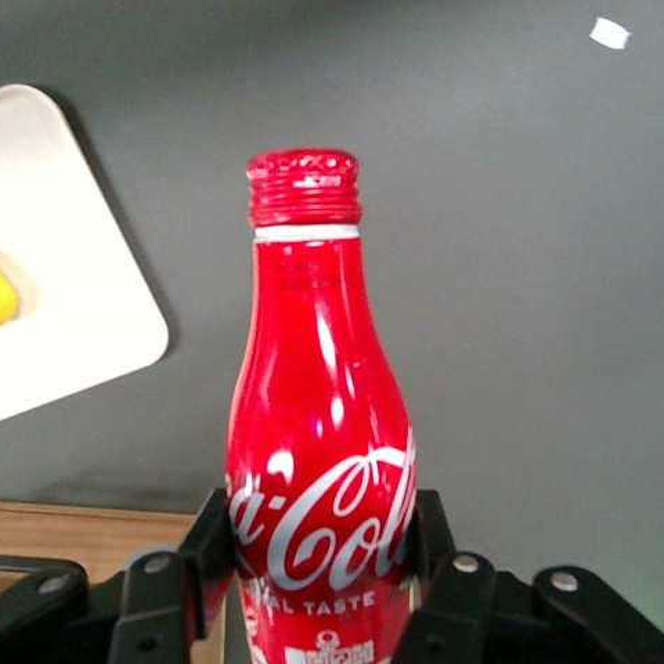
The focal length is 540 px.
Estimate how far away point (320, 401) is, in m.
0.121
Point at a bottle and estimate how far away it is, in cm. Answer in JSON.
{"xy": [320, 441], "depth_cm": 12.0}
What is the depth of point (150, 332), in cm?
51.7
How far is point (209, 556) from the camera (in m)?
0.120
